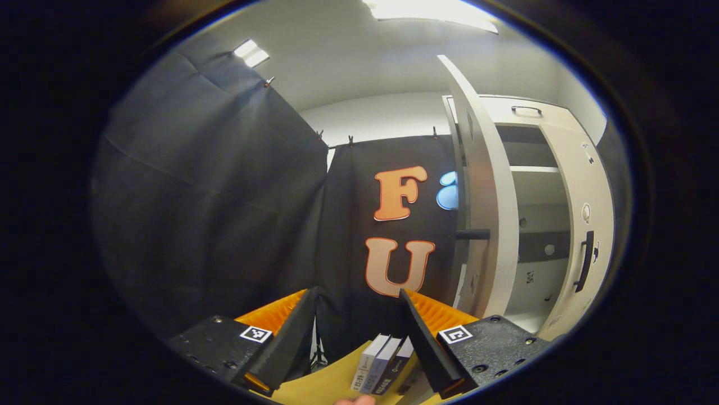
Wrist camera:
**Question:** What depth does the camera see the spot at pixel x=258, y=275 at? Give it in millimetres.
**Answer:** about 478 mm

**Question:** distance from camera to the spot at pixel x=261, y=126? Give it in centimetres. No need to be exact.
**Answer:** about 54 cm

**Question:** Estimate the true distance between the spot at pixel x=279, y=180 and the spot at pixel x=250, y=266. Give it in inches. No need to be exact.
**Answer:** about 15 in

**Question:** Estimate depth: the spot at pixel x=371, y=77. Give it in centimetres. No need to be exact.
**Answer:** about 159 cm

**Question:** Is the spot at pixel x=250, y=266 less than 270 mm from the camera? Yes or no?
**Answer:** no

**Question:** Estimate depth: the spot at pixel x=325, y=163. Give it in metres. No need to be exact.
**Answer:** about 1.03 m

